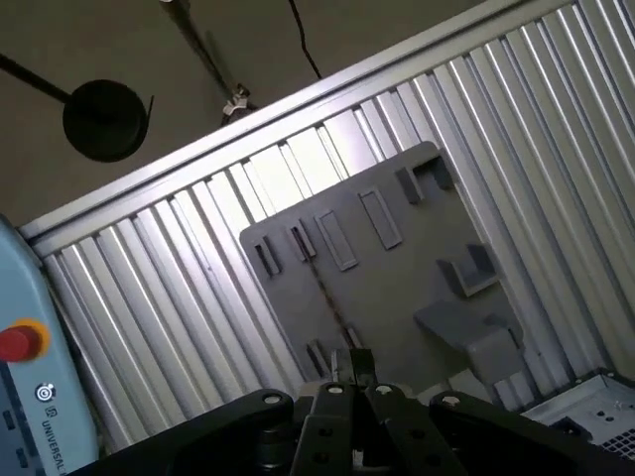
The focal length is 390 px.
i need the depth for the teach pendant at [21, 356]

It's roughly 12.6 inches from the lens.

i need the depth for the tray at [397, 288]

It's roughly 14.7 inches from the lens.

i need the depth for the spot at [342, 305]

It's roughly 14.6 inches from the lens.

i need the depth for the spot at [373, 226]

It's roughly 14.5 inches from the lens.

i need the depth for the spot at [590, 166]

It's roughly 15.1 inches from the lens.

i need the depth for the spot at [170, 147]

It's roughly 45.2 inches from the lens.

